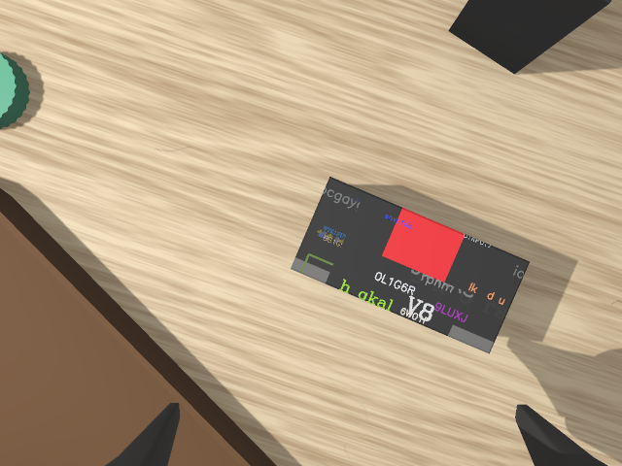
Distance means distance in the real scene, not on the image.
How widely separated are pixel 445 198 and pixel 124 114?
0.172 metres

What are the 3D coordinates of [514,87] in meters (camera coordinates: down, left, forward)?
(-0.075, -0.105, 0.296)

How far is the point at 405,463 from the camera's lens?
0.988 ft

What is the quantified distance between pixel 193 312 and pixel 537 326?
179 millimetres

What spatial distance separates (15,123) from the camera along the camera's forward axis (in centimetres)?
30.0

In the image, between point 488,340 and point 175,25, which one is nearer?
point 488,340

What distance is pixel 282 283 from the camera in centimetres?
30.0

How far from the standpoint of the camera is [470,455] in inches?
11.83

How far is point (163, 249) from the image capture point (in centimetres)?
30.0

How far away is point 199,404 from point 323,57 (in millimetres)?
186

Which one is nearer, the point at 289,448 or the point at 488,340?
the point at 488,340

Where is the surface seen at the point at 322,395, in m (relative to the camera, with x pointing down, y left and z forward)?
(0.085, -0.006, 0.301)

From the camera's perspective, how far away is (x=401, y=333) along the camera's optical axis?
0.982 feet

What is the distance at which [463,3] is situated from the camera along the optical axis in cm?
29.5

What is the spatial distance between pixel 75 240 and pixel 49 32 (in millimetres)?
109

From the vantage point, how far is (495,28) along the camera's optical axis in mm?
263
